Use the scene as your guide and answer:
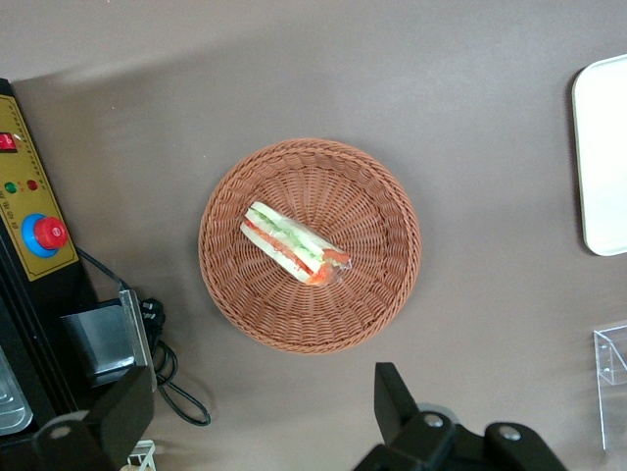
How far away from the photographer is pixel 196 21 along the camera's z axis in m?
0.493

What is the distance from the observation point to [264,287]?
56.2 cm

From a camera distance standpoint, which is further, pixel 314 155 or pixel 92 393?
pixel 92 393

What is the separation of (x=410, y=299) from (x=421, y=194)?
158 millimetres

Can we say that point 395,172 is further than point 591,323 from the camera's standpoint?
No

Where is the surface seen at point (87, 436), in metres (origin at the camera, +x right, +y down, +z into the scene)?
(-0.059, 0.051, 0.098)

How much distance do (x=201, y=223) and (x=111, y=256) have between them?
0.577 feet

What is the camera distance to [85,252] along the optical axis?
564 mm

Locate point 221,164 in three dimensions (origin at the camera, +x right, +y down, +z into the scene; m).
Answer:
(-0.132, -0.107, 0.533)

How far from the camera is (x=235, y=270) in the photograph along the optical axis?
0.551 meters

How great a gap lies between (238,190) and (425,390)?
42.6 centimetres

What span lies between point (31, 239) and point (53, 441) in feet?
1.600

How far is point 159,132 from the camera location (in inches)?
20.66

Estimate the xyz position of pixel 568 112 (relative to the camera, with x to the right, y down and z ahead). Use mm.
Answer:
(341, -173, 510)

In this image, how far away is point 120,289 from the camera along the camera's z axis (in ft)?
1.836

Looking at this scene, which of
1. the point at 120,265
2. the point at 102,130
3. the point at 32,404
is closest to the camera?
the point at 32,404

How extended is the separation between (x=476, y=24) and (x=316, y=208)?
316 mm

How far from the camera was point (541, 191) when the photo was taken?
0.534m

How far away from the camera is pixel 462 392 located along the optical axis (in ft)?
1.989

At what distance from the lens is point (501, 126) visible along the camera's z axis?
1.690ft

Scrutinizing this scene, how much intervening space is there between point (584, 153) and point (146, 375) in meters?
0.598

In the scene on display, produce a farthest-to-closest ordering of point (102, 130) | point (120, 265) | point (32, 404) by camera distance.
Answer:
point (120, 265) → point (102, 130) → point (32, 404)
